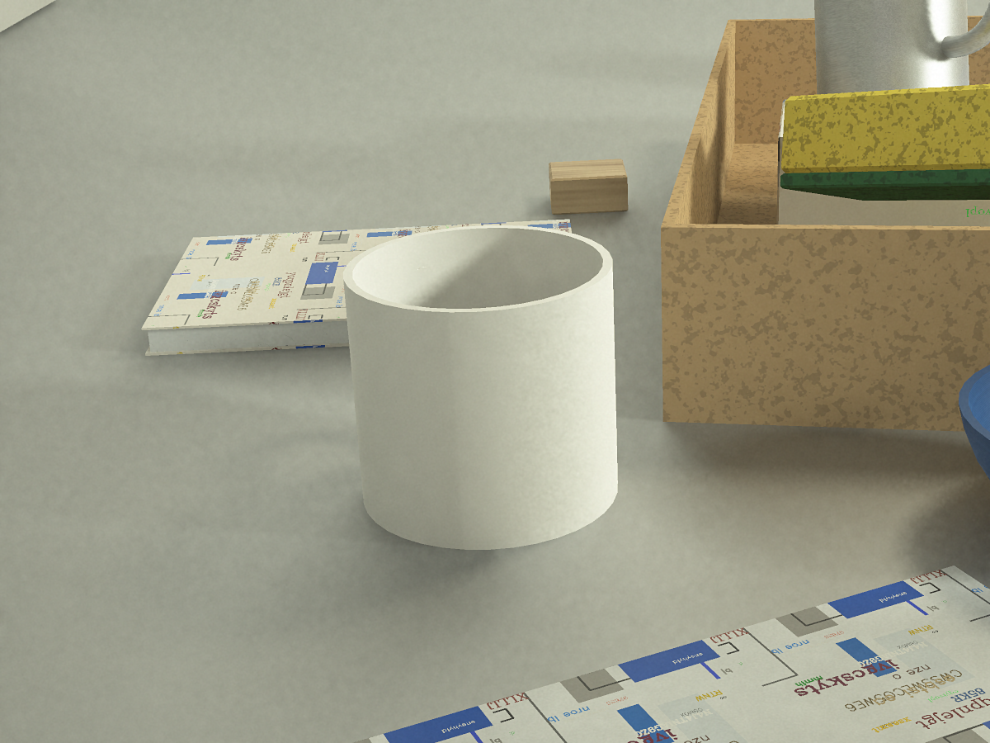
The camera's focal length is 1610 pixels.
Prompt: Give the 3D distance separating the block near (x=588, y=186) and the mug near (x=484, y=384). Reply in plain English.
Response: About 36.7 centimeters apart.

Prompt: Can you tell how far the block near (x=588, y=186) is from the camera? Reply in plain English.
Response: It's 83.9 centimeters away.

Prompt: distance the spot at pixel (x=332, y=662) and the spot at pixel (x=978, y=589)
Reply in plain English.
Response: Looks like 19.0 centimeters.

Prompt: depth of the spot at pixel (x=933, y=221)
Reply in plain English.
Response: I'd say 70.8 centimeters.

